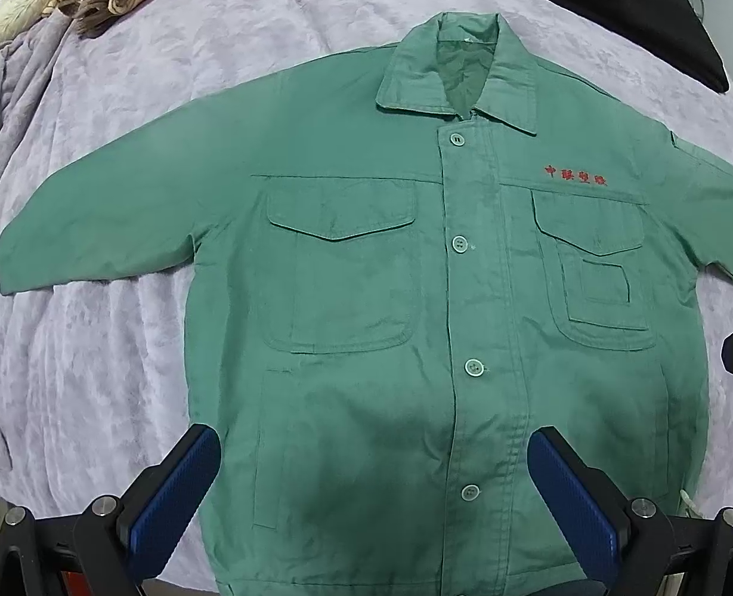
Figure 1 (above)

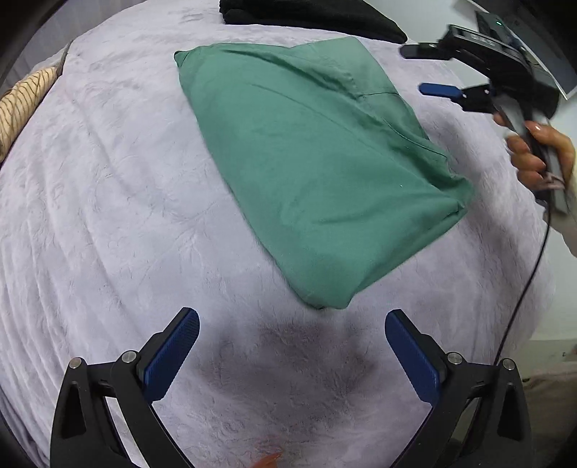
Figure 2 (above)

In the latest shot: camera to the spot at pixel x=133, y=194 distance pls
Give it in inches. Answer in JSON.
{"result_in": 6.4}
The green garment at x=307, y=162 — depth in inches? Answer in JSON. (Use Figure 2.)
{"result_in": 5.9}
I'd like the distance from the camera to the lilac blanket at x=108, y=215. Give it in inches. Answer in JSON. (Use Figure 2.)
{"result_in": 5.9}
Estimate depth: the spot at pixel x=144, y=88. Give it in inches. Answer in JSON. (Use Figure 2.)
{"result_in": 7.3}
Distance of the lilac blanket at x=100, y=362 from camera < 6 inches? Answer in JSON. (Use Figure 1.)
{"result": false}
